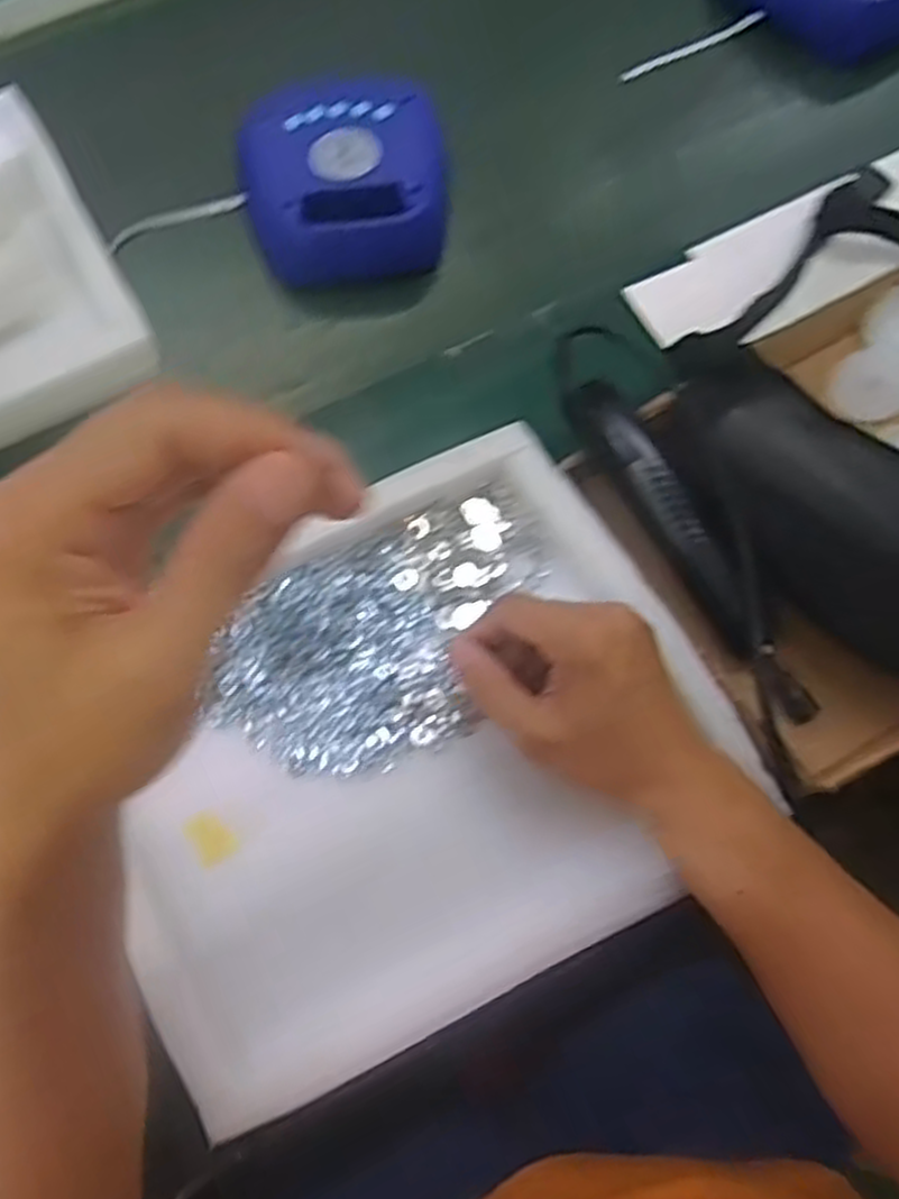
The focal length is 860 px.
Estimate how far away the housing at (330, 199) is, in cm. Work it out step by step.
Endpoints: (342, 79), (342, 291)
True size: about 16.7 cm
Apparent size = 291 - 79 = 212 px
Depth = focal length * true size / apparent size = 860 * 16.7 / 212 = 67.7 cm
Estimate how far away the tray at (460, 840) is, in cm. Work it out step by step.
Endpoints: (135, 977), (704, 661)
True size: about 37.9 cm
Apparent size = sqrt((704 - 135)^2 + (977 - 661)^2) = 651 px
Depth = focal length * true size / apparent size = 860 * 37.9 / 651 = 50.1 cm
